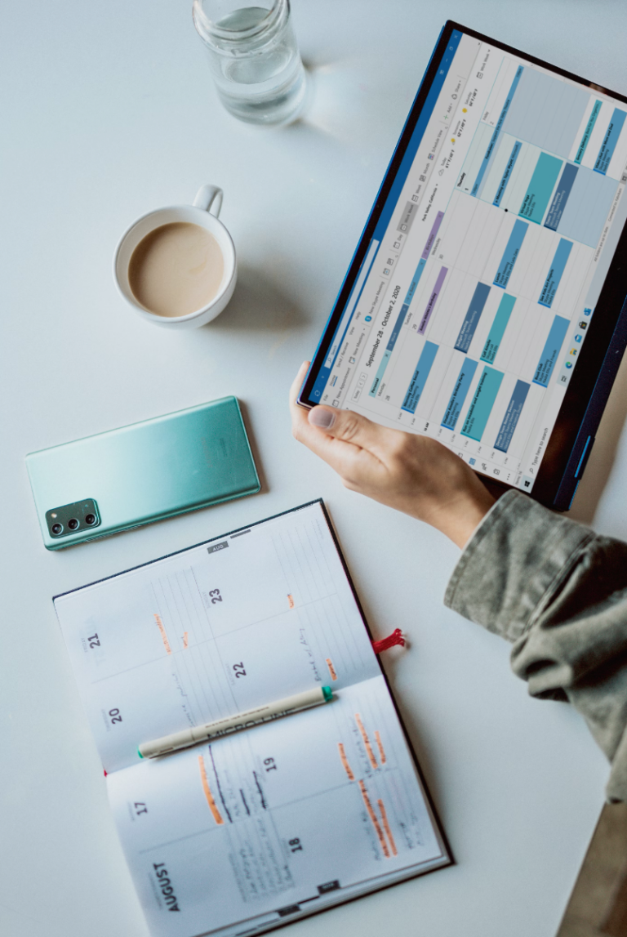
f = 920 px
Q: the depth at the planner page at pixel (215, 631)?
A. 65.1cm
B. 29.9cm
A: A.
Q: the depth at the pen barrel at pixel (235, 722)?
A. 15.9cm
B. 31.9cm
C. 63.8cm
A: C.
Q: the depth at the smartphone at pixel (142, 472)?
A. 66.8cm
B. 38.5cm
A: A.
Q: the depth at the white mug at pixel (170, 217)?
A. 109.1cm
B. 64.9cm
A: B.
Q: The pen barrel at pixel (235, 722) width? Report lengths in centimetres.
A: 0.9cm
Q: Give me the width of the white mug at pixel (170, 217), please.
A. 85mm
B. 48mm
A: A.
